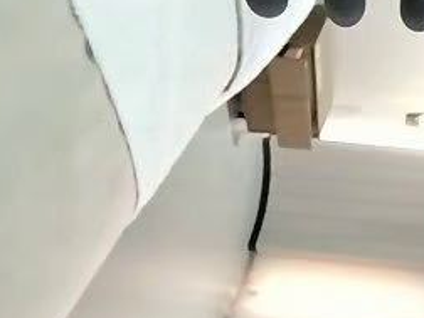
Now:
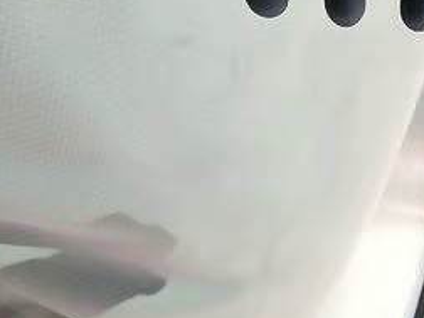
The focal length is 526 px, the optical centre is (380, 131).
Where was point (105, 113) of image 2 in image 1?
out of view
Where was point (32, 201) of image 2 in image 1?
out of view
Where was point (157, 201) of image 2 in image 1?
out of view
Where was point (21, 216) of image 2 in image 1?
out of view
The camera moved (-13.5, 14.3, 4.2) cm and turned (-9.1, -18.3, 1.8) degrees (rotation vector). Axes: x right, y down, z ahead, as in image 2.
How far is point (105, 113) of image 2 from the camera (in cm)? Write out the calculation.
In image 1: out of view, so can't triangulate
Depth by eye: about 28.2 cm
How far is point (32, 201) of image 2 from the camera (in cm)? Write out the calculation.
In image 1: out of view, so can't triangulate
Depth by eye: about 28.6 cm
